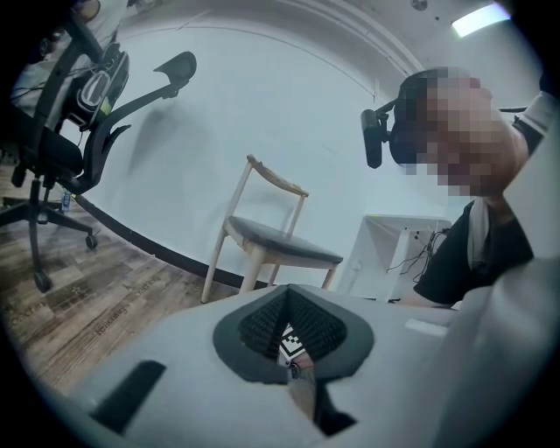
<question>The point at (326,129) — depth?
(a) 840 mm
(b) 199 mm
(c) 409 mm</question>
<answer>(a) 840 mm</answer>
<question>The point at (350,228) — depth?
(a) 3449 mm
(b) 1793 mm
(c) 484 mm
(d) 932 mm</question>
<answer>(d) 932 mm</answer>
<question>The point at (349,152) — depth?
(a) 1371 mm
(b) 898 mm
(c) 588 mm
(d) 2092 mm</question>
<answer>(b) 898 mm</answer>
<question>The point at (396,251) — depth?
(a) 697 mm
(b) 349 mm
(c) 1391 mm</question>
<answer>(a) 697 mm</answer>
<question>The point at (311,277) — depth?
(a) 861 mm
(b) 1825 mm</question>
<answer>(a) 861 mm</answer>
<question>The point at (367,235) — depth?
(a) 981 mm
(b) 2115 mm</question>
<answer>(a) 981 mm</answer>
